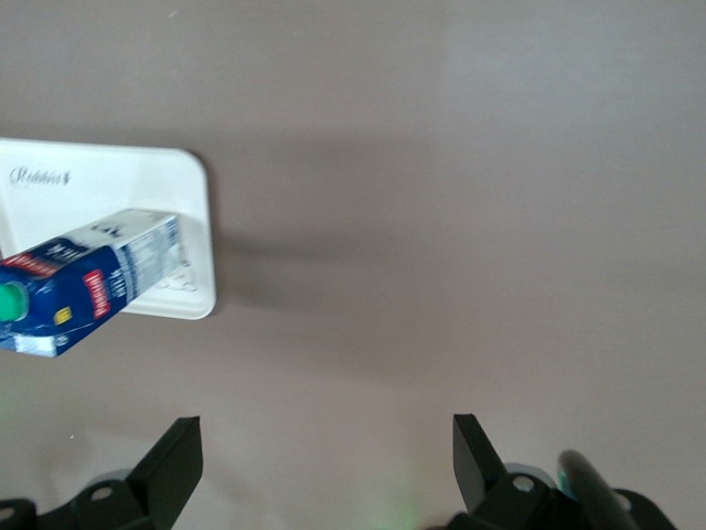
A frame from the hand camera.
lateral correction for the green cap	left by 27.4 centimetres
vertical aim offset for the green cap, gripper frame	up by 0.9 centimetres
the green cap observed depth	35.4 centimetres
